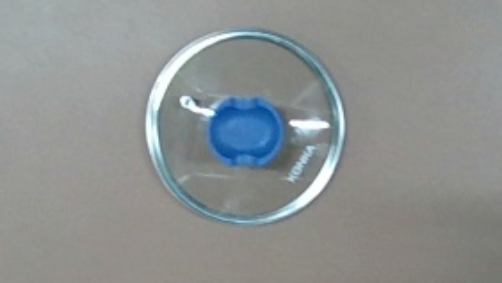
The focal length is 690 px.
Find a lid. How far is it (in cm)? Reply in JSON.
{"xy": [244, 107], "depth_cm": 55.9}
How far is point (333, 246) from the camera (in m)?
0.636
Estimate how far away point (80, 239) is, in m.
0.639
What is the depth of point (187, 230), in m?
0.635
